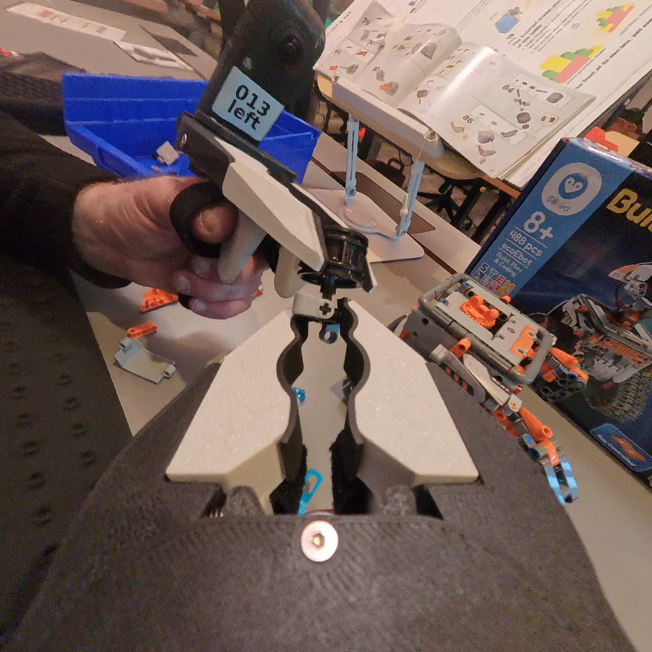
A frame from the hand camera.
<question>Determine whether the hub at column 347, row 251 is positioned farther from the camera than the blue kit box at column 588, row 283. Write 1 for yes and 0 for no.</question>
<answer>0</answer>
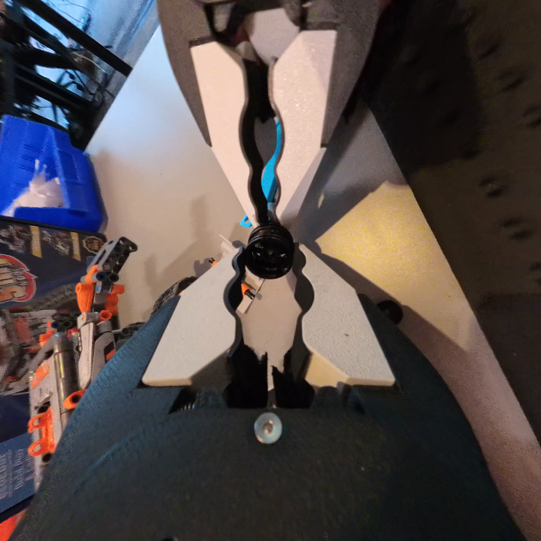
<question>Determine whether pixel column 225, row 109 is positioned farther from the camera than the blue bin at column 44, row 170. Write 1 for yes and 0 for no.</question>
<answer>0</answer>
